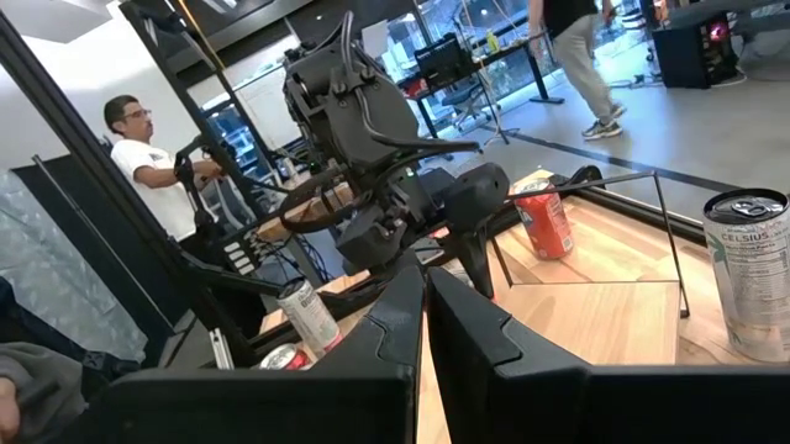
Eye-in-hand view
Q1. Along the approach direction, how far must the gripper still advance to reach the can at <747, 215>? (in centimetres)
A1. 19.0 cm.

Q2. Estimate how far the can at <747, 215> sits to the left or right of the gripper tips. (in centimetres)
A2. 25.9 cm right.

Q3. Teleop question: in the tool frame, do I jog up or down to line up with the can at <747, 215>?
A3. Down.

